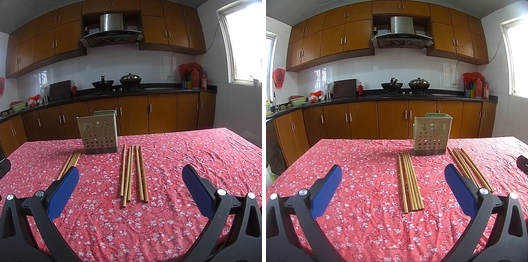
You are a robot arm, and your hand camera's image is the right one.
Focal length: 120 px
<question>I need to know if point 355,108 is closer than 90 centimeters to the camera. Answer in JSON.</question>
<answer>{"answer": false}</answer>
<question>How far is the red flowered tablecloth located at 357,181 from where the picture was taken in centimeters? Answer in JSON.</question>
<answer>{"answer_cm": 30.5}</answer>
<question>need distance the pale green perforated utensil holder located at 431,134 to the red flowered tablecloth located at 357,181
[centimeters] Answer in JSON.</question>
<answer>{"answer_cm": 27.9}</answer>
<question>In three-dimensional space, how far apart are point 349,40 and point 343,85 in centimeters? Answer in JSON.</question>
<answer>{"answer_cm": 76.0}</answer>
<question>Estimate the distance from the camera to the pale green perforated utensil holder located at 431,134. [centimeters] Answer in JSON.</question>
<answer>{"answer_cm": 41.3}</answer>
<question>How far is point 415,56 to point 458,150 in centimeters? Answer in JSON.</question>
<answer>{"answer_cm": 188.9}</answer>
